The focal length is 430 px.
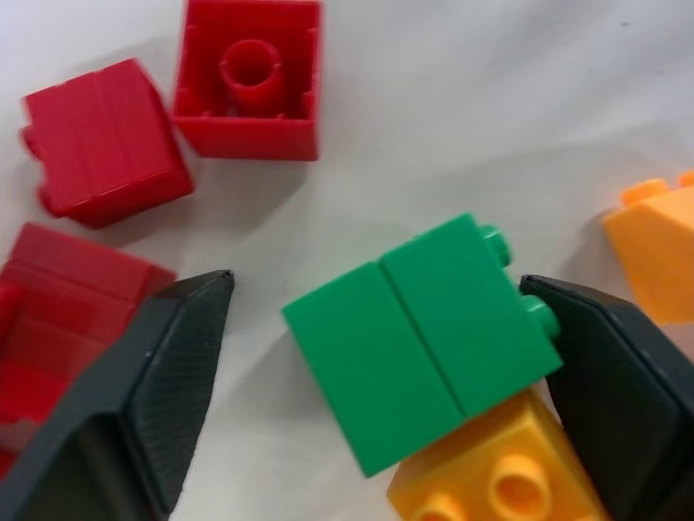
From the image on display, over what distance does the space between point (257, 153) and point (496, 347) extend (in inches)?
2.86

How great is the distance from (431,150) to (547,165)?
0.100 ft

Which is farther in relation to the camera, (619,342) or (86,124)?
(86,124)

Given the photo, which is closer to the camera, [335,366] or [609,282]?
[335,366]

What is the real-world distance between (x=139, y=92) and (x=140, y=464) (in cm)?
7.9

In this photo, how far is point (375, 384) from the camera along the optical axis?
74mm

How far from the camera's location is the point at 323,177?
0.11m

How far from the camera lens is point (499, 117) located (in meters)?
0.11

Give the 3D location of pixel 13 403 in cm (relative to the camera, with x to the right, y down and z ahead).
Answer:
(-6.9, 2.9, 8.7)

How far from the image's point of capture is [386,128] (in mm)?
114

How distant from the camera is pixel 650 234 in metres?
0.09

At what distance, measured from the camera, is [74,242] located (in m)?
0.09

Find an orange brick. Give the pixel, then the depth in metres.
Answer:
(499,472), 0.069 metres

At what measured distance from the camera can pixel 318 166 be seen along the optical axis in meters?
0.11

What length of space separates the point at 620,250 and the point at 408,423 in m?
0.07

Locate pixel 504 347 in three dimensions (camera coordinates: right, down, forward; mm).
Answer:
(27, 15, 74)

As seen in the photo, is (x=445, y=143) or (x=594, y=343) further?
(x=445, y=143)

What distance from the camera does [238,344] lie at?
4.15 inches
